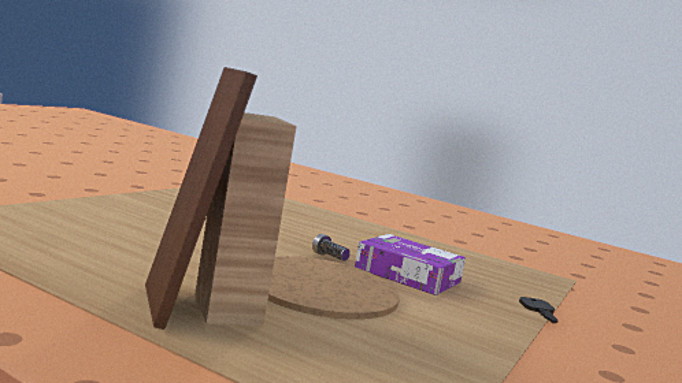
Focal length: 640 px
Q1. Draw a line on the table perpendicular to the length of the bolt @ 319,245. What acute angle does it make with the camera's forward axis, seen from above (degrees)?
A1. About 45 degrees

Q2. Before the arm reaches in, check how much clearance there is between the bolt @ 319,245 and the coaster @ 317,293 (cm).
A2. About 0.8 cm

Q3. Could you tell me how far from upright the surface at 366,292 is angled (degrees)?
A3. About 90 degrees

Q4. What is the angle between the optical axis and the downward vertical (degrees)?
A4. About 80 degrees

